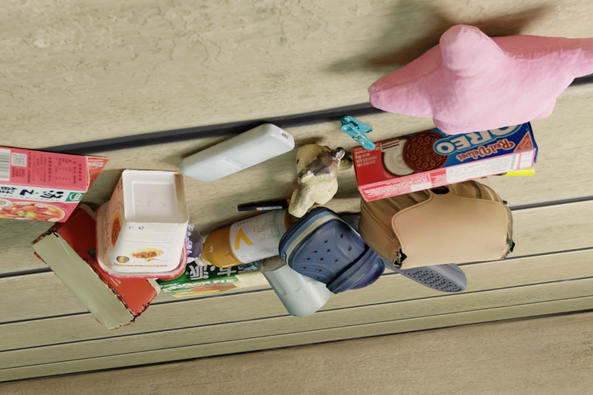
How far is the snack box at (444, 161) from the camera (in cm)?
71.4
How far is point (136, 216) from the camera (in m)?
0.692
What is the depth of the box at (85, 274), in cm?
81.3
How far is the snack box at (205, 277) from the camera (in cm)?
110.3
